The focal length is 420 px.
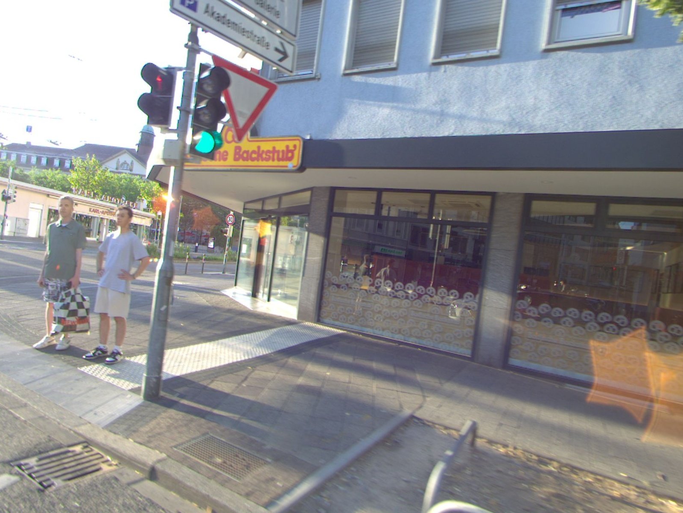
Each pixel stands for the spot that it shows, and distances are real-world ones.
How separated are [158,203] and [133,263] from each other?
180 feet

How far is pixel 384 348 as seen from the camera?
7057mm

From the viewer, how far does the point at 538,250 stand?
15.4 meters

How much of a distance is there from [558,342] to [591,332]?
47cm

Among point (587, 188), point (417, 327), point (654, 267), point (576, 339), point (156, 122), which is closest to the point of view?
point (156, 122)

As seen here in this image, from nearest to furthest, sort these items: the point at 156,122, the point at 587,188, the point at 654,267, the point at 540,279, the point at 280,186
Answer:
the point at 156,122 → the point at 587,188 → the point at 280,186 → the point at 540,279 → the point at 654,267

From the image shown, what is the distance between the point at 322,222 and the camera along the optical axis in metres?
8.52

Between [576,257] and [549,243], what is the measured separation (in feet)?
6.56

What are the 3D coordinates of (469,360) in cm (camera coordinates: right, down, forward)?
(209, 164, 696)

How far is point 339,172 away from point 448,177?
1.80 metres

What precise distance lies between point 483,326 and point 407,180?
259 centimetres

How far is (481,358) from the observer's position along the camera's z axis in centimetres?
690

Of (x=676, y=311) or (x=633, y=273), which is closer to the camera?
(x=676, y=311)

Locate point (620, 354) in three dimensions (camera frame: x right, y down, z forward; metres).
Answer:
(3.98, 1.35, 6.15)

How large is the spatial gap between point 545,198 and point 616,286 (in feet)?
35.1

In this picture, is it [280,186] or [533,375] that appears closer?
[533,375]

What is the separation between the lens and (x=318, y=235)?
8.51 meters

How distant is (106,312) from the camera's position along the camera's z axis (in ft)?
16.0

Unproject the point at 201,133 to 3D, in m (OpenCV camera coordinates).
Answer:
(-1.25, -1.05, 3.74)

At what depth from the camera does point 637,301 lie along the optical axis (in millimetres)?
14692

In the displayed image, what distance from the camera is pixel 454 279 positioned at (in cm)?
1236

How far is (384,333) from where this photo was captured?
25.7ft
